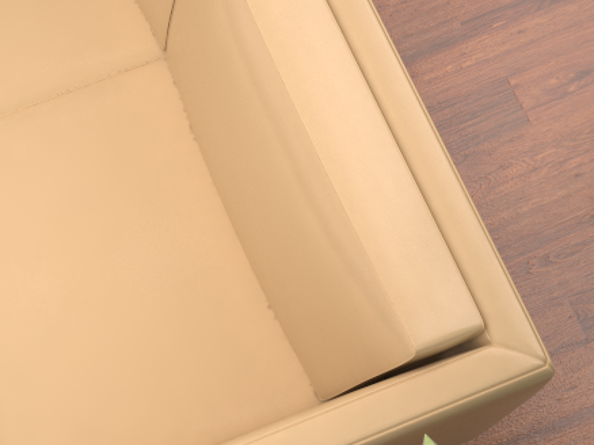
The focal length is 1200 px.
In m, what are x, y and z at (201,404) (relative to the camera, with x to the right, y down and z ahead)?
(-0.17, 0.33, 2.12)

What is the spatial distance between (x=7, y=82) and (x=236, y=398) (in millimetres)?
759

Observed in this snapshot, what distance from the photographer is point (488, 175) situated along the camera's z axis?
2.77 m

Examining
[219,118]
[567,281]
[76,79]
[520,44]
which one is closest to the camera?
[219,118]

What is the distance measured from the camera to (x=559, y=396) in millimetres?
2607

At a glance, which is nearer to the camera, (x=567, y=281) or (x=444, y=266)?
(x=444, y=266)

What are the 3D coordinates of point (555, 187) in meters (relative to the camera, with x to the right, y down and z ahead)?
(0.57, -0.07, 2.77)

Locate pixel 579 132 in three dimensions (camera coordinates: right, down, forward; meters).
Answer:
(0.63, -0.20, 2.82)

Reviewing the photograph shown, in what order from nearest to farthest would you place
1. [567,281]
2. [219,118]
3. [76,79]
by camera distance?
[219,118] < [76,79] < [567,281]

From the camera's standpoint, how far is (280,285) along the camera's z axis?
6.80 ft

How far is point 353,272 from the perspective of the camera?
1.82 meters

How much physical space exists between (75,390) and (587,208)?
126 cm

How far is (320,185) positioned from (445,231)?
0.66 ft

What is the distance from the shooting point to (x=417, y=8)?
289 centimetres

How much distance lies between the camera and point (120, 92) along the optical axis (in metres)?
2.33

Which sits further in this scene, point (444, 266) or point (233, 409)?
point (233, 409)

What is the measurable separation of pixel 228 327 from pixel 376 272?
476mm

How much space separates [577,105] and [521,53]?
0.57 ft

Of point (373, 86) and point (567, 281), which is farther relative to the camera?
point (567, 281)

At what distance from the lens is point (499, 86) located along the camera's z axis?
9.33 feet

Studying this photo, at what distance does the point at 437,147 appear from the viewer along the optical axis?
1902 millimetres

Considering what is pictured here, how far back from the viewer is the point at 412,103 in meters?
1.92

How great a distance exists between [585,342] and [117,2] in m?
1.22
